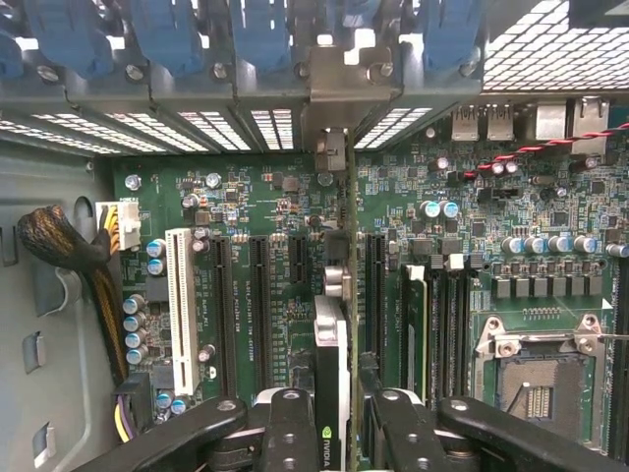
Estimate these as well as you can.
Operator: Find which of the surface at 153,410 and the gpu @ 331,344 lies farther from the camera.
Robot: surface at 153,410
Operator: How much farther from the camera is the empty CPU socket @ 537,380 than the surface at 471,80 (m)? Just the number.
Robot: 0.121
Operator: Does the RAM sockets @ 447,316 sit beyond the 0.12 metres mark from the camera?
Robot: Yes.
